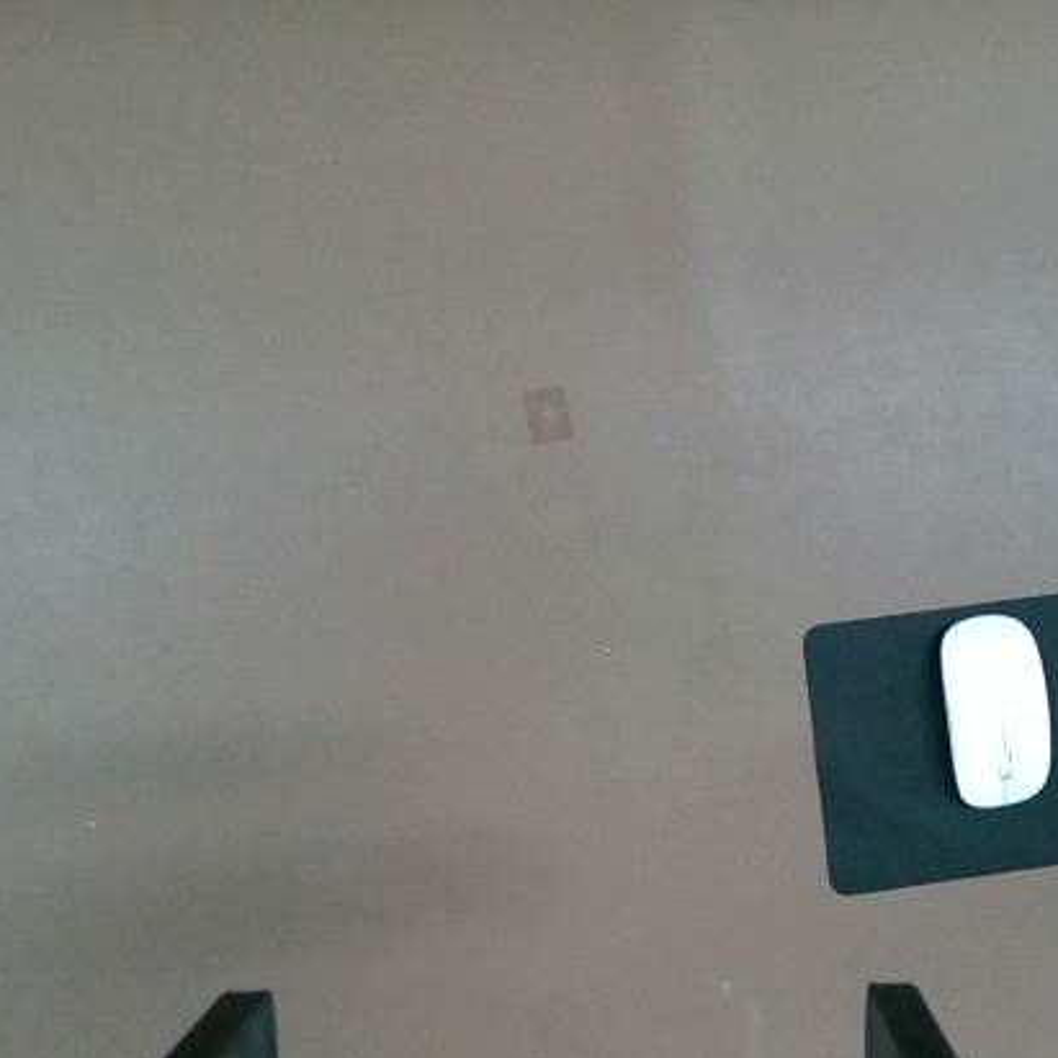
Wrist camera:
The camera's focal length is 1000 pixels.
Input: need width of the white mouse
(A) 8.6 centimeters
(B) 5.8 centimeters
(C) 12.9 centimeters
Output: B
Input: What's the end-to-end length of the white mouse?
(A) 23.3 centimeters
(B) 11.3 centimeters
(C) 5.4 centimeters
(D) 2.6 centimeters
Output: B
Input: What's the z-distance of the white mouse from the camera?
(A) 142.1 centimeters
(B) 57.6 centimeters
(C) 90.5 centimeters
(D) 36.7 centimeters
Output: B
